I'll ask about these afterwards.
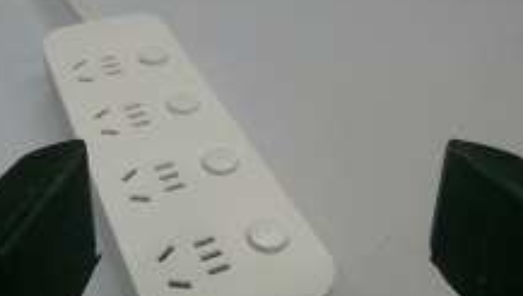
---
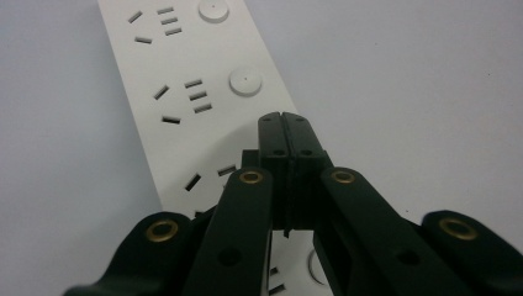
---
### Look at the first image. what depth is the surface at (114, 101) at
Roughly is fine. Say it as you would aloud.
twenty-four centimetres

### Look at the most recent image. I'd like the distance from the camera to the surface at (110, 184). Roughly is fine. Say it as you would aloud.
thirteen centimetres

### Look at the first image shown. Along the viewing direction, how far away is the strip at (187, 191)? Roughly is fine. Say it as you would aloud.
twenty centimetres

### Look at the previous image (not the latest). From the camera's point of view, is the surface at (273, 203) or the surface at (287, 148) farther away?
the surface at (287, 148)

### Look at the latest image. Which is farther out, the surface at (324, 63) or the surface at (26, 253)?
the surface at (324, 63)

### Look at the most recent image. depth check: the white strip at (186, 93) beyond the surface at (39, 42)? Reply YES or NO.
NO

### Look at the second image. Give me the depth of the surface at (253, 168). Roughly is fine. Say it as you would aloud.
eight centimetres

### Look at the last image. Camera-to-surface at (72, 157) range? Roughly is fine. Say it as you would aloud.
thirteen centimetres

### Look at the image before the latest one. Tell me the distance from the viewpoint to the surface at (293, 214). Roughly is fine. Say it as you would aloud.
twenty centimetres

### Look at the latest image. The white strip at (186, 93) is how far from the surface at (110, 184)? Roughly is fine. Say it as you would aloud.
six centimetres

